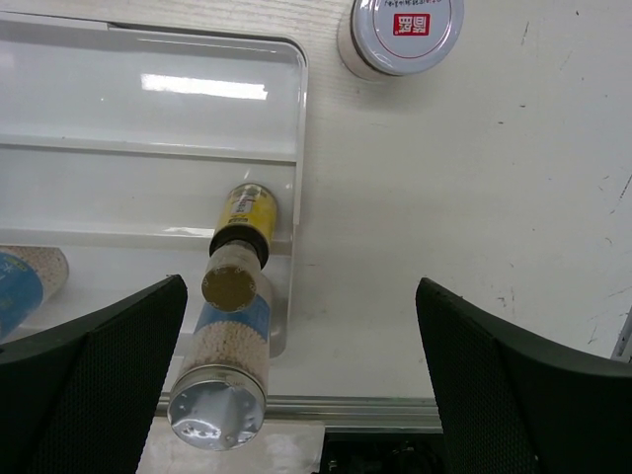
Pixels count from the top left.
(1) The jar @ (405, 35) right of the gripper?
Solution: yes
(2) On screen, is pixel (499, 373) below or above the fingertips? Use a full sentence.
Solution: In the image, pixel (499, 373) is below the fingertips.
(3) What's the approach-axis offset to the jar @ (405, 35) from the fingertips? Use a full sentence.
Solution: The along-axis distance from the fingertips to the jar @ (405, 35) works out to 5.8in.
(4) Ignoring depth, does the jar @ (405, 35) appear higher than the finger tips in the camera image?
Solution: Yes.
